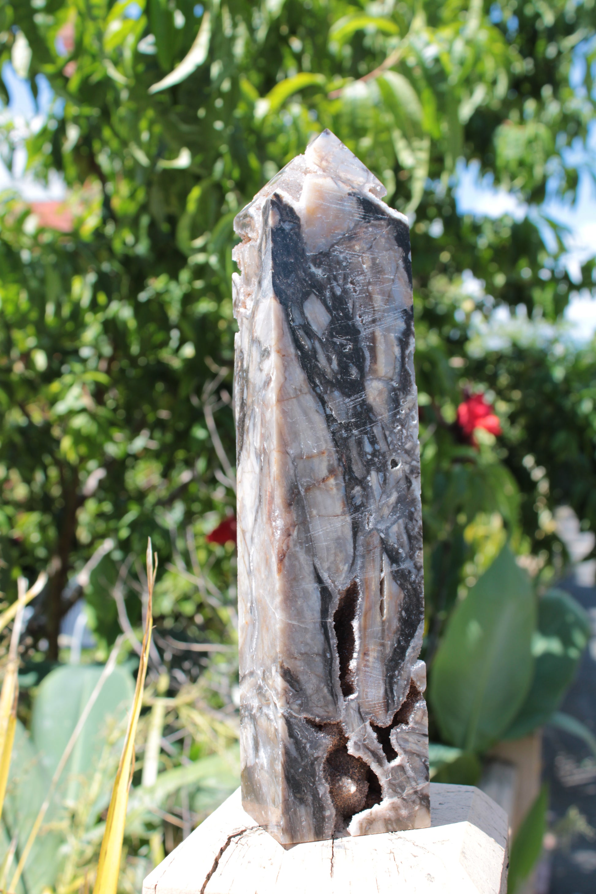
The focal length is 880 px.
**Grasp planning: width of the green leaf located at (485, 658) in centimeters?**
9.3cm

**Next: overall length of the green leaf located at (485, 658). I need it in centimeters.**
20.0cm

